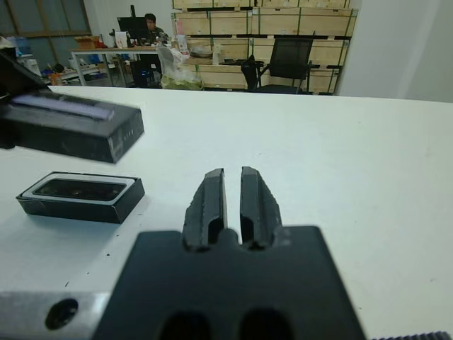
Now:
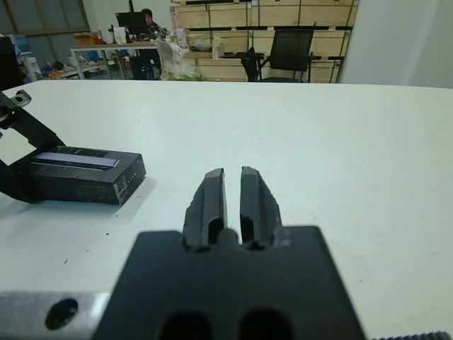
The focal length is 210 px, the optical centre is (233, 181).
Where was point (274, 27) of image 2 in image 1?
[274, 35]
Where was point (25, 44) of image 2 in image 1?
[25, 46]
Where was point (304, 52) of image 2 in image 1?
[303, 60]
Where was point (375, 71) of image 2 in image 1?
[373, 80]
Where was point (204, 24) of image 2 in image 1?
[205, 31]
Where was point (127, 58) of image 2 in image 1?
[127, 62]
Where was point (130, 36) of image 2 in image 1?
[131, 41]
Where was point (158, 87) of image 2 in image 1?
[159, 95]
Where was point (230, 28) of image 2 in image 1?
[230, 36]
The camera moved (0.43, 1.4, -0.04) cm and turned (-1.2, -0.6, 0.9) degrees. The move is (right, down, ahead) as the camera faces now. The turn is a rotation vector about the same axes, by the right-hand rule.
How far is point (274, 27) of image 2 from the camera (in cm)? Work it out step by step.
Match in image 1: (274, 35)
Lens distortion: small
With the camera's turn undone = (274, 35) rotated by (1.2, 0.6, -0.9) degrees = (275, 27)
Shift in x = 275 - 274 = 1 px, too small to triangulate
Depth: about 234.4 cm
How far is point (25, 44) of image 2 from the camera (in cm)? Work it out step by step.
Match in image 1: (25, 46)
Lens distortion: too large to triangulate
Depth: about 279.6 cm
